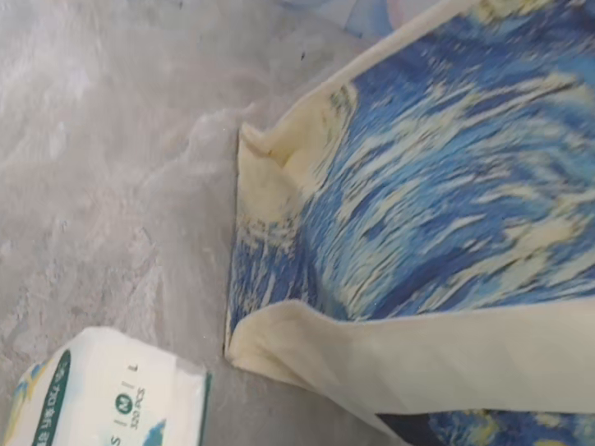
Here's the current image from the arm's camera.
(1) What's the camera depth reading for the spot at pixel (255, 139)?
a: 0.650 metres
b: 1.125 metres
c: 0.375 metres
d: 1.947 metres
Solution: c: 0.375 metres
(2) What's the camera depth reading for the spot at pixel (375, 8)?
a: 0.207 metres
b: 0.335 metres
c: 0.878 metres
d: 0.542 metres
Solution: d: 0.542 metres
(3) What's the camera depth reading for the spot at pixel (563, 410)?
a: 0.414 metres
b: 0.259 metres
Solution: b: 0.259 metres
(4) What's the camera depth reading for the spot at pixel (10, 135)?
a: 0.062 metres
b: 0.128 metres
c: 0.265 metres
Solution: c: 0.265 metres
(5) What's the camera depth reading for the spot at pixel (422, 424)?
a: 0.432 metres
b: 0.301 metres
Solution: b: 0.301 metres
